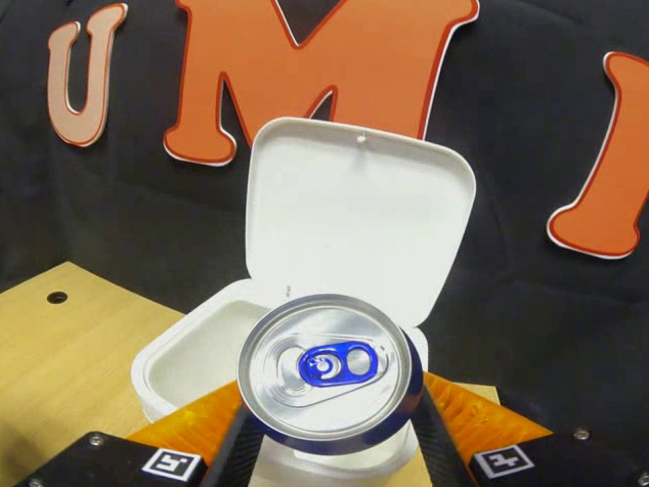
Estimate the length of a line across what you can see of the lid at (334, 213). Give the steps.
True span ~ 19.6 cm
Edge pixels: (247, 191), (458, 245)
Apparent span = sqrt((458 - 247)**2 + (245 - 191)**2) = 218 px
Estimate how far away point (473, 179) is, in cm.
23.6
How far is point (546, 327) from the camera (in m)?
0.413
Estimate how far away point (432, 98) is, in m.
0.291
